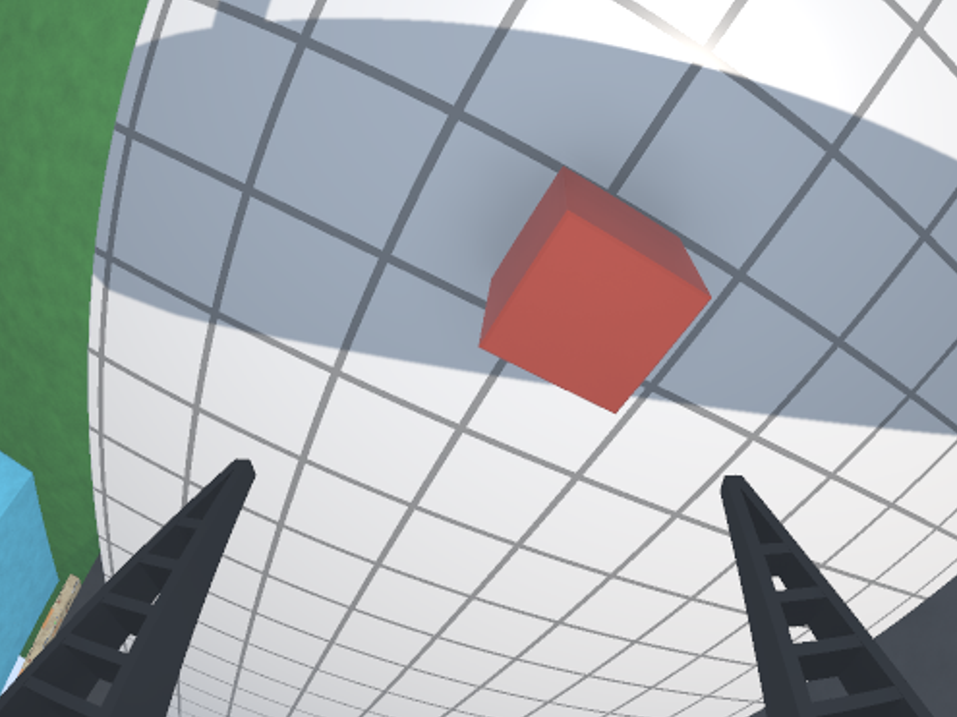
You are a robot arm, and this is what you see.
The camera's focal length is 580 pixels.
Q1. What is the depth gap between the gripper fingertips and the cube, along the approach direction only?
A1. 6.6 centimetres

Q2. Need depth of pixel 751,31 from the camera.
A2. 16.5 centimetres

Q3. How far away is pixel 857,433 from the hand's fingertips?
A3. 22.2 centimetres

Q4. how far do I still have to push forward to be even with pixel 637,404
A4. 11.5 centimetres

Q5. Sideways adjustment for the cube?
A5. right 2.5 centimetres

